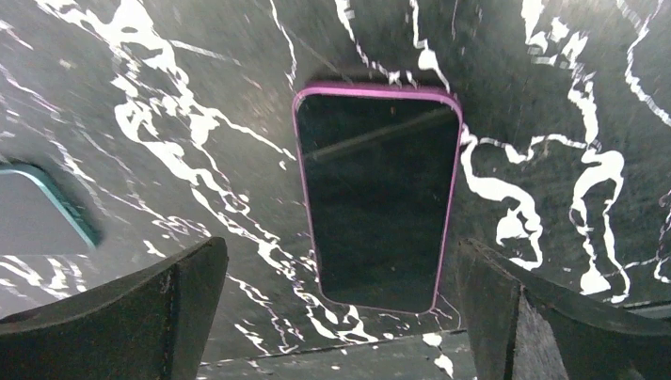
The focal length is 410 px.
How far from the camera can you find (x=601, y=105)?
15.5 cm

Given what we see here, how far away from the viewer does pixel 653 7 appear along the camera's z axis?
13.1 cm

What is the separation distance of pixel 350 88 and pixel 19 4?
14.7cm

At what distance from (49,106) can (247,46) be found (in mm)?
118

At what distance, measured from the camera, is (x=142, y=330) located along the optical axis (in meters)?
0.094

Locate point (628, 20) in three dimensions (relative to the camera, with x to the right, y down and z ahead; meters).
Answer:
(0.101, -0.059, 0.135)

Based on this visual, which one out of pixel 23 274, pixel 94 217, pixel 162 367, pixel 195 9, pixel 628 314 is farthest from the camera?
pixel 23 274

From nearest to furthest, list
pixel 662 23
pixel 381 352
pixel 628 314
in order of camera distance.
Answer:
pixel 628 314
pixel 662 23
pixel 381 352

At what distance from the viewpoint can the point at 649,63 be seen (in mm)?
142

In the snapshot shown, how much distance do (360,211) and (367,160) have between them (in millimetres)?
32

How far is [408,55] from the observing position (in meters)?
0.160

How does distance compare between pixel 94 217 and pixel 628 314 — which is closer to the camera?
pixel 628 314

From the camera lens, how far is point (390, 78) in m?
0.167

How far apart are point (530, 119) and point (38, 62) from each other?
0.740 ft

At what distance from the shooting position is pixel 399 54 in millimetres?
160

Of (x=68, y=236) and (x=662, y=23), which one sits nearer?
(x=662, y=23)

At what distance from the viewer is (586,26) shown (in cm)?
13.9

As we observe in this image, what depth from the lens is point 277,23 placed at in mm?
164

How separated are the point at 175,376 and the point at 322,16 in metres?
0.132

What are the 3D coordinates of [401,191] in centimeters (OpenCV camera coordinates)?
(3.2, 0.1, 19.2)

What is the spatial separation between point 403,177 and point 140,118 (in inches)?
5.23

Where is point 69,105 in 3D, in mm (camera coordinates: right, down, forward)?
(-133, -42, 213)

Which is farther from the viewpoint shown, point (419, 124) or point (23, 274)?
point (23, 274)
